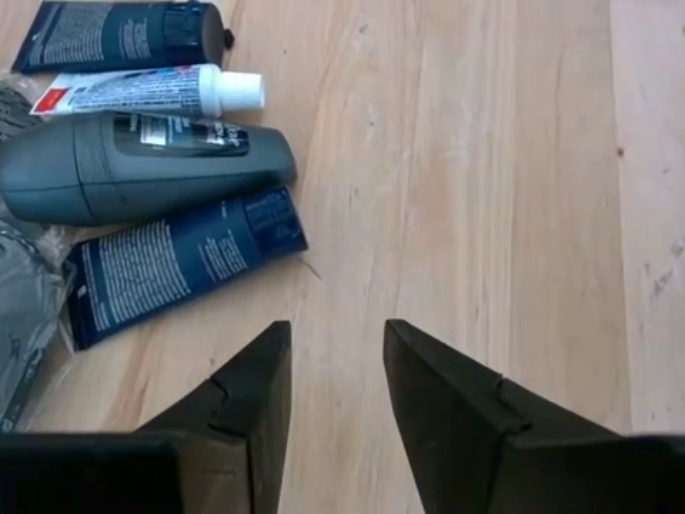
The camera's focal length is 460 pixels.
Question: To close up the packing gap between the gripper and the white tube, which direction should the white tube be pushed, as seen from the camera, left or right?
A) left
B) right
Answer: B

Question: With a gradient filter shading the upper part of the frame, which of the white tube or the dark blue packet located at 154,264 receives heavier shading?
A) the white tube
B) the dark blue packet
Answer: A

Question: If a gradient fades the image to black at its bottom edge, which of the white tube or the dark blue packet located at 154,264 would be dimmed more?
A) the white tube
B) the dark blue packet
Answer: B

